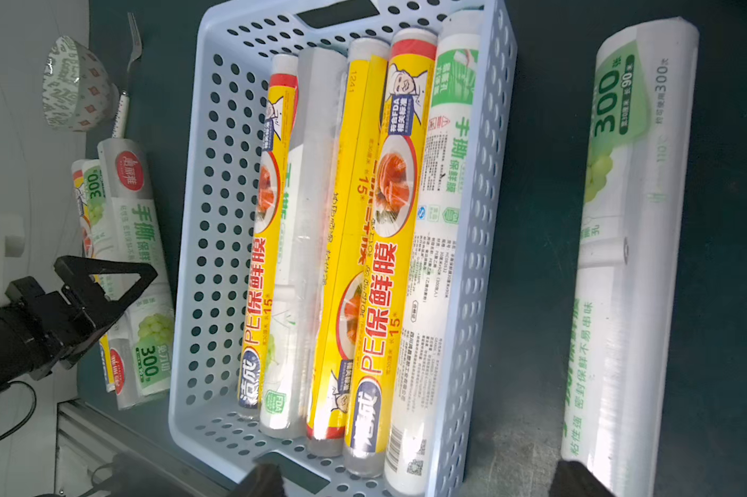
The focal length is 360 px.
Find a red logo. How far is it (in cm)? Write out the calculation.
Pixel: (128, 164)
Edge pixels: (125, 150), (133, 190)
Span in pixels = sqrt((133 - 125)**2 + (190 - 150)**2) = 41 px
Actual span ~ 4.9 cm
Depth = focal length * actual span / span in pixels = 360 * 4.9 / 41 = 43.0 cm
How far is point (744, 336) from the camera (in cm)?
19.8
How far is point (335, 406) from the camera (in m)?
0.29
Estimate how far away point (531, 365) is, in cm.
25.1
